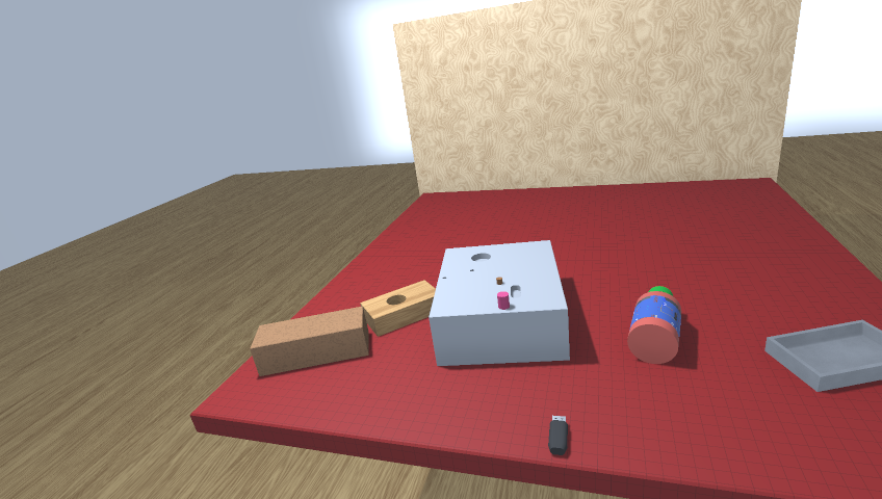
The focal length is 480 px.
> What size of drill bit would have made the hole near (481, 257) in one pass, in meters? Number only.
0.03
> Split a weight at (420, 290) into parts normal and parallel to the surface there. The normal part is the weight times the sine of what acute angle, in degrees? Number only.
90
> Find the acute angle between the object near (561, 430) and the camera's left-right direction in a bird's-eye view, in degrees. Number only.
75
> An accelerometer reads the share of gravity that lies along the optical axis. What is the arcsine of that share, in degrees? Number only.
23
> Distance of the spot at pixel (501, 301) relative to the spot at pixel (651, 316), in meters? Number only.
0.16
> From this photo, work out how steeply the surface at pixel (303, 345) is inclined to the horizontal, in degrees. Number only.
90
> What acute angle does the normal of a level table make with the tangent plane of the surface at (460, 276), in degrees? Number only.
90
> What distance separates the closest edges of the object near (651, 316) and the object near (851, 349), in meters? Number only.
0.08
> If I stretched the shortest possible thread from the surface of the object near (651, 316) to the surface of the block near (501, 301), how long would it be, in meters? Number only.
0.06
